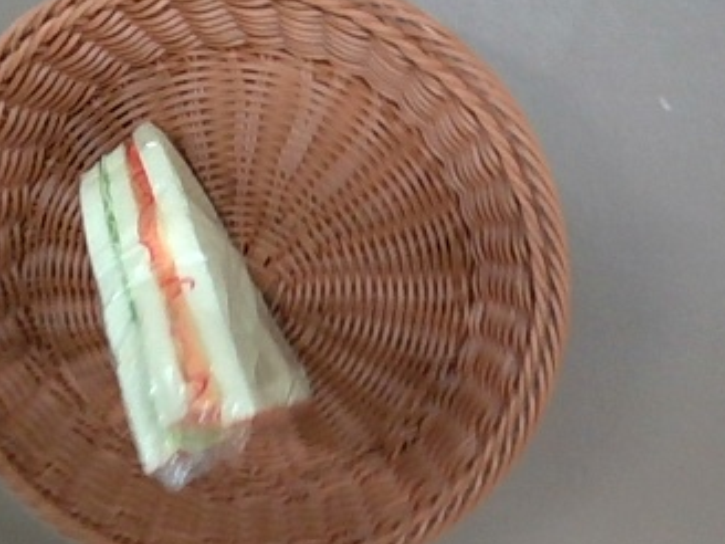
Q1. Looking at this photo, what's the depth of the sandwich at column 177, row 312?
1) 0.098 metres
2) 0.331 metres
3) 0.221 metres
4) 0.147 metres
A1. 2

Q2. From where this photo was taken, how far away is the surface at column 520, row 465?
1) 0.453 metres
2) 0.224 metres
A2. 1

Q3. Kindly provide the distance between the sandwich at column 177, row 312 and the surface at column 301, row 295.
1) 0.017 metres
2) 0.053 metres
3) 0.030 metres
4) 0.093 metres
A3. 4

Q4. What's the distance from my viewpoint to the surface at column 155, row 67?
1) 0.989 metres
2) 0.390 metres
3) 0.621 metres
A4. 2

Q5. What's the depth to the surface at column 301, row 295?
1) 0.241 metres
2) 0.710 metres
3) 1.221 metres
4) 0.413 metres
A5. 4

Q6. What's the as-the-crow-flies distance from the surface at column 155, row 67 to the surface at column 562, row 228?
1) 0.286 metres
2) 0.194 metres
A6. 2

